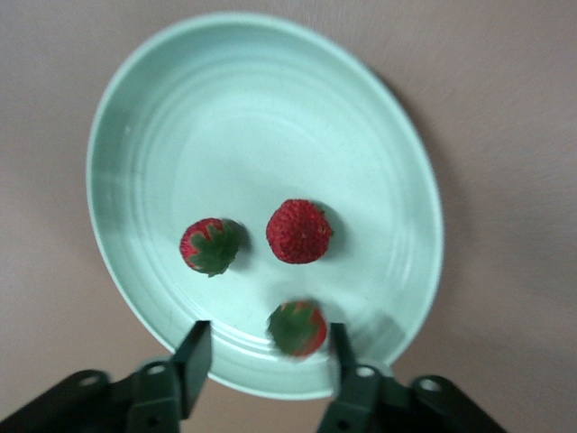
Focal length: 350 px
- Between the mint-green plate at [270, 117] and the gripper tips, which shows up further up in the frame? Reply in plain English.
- In the frame, the mint-green plate at [270, 117] appears further up.
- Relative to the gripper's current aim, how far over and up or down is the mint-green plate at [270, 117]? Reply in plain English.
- It needs 0.0cm right and 11.2cm up.
